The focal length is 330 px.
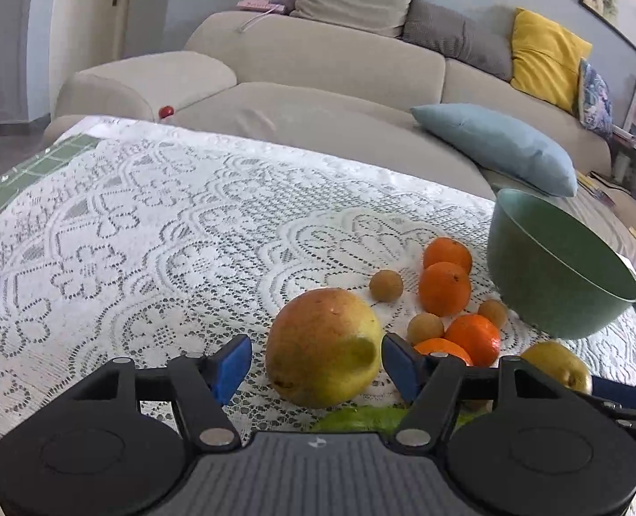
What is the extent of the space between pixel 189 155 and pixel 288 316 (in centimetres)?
35.0

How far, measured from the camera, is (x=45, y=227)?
0.803ft

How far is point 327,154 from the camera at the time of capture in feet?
1.75

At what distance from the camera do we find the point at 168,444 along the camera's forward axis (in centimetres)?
5.4

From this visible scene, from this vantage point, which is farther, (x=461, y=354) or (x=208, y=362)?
(x=461, y=354)

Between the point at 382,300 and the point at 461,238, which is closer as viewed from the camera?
the point at 382,300

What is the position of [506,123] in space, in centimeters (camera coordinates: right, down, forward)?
(47.4, -33.9, 69.2)

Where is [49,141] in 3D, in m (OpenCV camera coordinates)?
(-0.597, -0.262, 0.530)

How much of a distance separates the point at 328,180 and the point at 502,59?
1.19 m

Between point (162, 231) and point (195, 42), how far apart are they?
115.3 cm

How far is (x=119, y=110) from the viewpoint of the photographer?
1.904 feet

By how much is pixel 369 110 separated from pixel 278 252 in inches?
27.45

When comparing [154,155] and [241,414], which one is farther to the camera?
[154,155]

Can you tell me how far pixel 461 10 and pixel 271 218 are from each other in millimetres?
1396

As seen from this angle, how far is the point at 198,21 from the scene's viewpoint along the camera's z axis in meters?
1.14

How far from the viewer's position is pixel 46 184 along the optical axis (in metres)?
0.30

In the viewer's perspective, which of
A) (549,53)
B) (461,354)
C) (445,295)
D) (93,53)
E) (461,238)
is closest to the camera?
(461,354)

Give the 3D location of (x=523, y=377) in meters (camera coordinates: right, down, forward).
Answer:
(0.060, 0.035, 0.080)

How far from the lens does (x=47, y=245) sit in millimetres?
228

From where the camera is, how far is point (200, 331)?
0.676 feet

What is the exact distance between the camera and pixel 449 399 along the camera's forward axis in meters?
0.07

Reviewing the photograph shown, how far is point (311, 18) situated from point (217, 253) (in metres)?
1.20

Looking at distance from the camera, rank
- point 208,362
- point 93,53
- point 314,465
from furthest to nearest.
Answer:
1. point 93,53
2. point 208,362
3. point 314,465
